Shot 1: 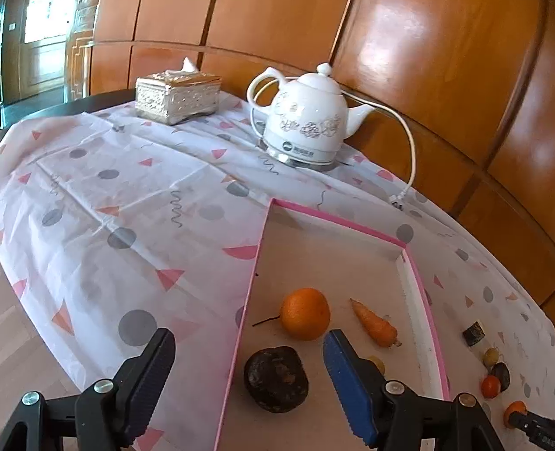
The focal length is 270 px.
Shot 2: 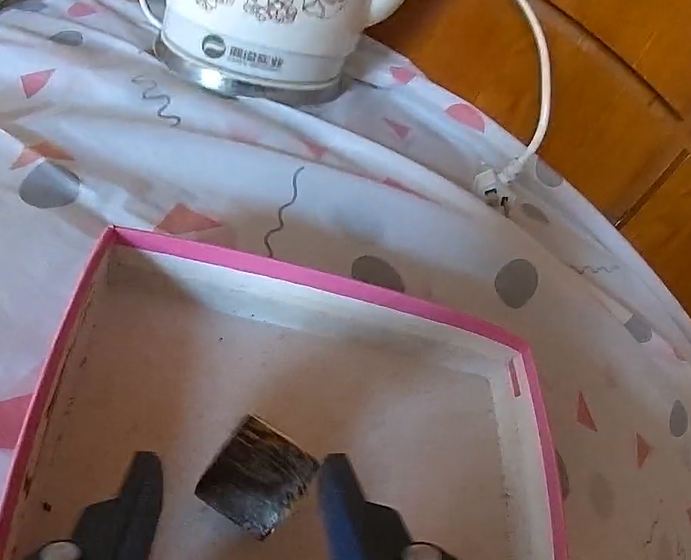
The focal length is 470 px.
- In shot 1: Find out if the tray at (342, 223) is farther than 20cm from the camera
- yes
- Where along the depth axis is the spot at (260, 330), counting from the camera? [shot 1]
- 19.6cm
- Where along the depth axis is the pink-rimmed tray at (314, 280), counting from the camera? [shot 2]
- 17.3cm
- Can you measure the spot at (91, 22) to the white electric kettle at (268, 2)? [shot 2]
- 17.0cm
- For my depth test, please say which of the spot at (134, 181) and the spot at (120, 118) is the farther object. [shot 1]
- the spot at (120, 118)
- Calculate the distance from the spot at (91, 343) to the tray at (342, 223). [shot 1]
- 28.3cm
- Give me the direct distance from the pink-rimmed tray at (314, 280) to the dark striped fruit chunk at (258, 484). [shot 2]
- 8.2cm
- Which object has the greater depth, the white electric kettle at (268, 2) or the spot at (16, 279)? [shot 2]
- the white electric kettle at (268, 2)
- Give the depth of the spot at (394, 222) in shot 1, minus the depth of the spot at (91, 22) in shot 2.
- 8.1cm
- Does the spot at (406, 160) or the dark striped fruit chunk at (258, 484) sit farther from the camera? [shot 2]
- the spot at (406, 160)
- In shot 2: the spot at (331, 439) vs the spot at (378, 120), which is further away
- the spot at (378, 120)
